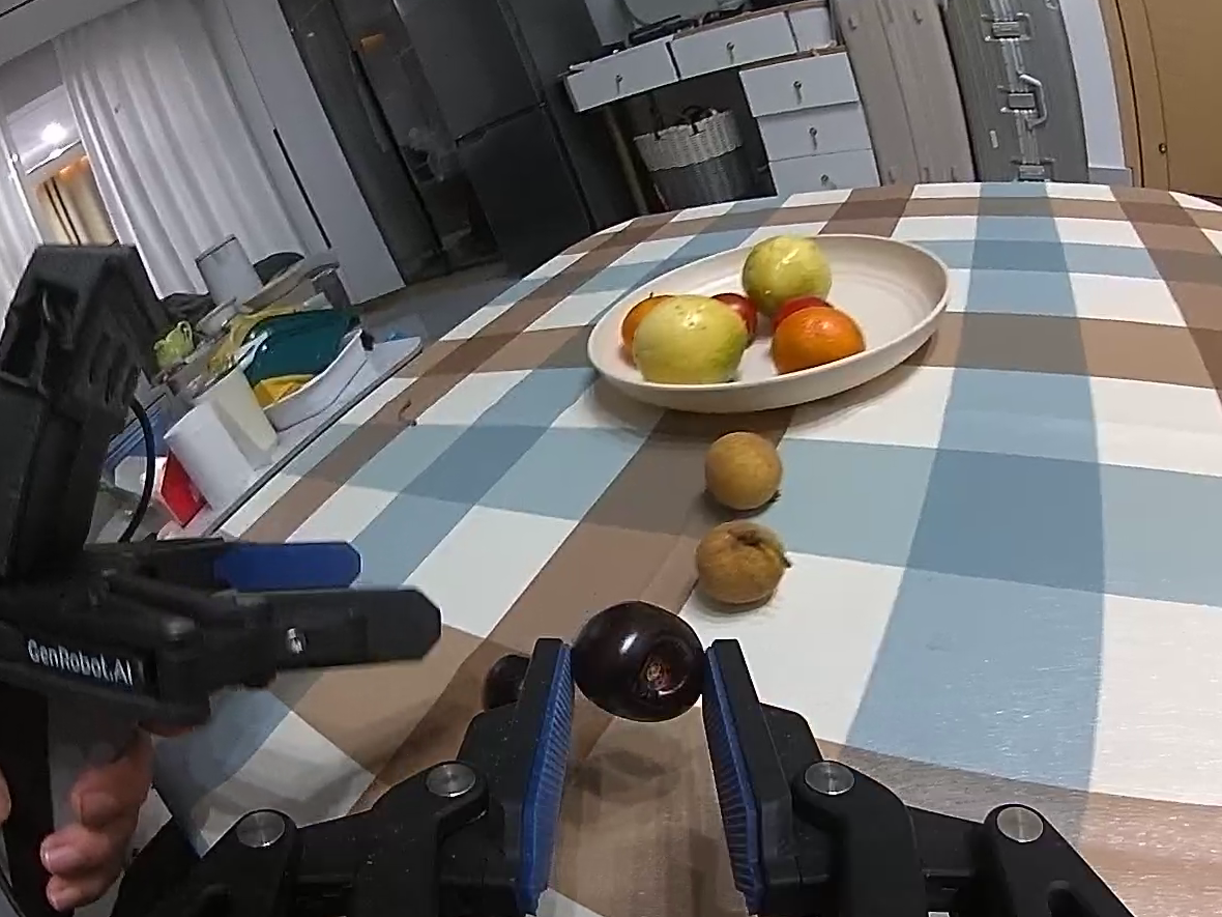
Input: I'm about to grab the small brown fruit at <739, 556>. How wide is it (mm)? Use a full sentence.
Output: Width-wise, the small brown fruit at <739, 556> comes in at 28 mm.
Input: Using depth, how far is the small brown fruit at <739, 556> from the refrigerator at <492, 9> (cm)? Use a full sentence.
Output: A straight line from the small brown fruit at <739, 556> to the refrigerator at <492, 9> would be 236.7 cm long.
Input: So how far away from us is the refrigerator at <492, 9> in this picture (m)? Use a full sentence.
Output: The distance from the camera to the refrigerator at <492, 9> is 1.687 m.
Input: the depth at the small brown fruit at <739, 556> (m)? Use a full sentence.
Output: The depth of the small brown fruit at <739, 556> is 0.183 m.
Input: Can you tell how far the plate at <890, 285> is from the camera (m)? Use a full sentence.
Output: Along the camera's viewing axis, the plate at <890, 285> is 0.333 m out.
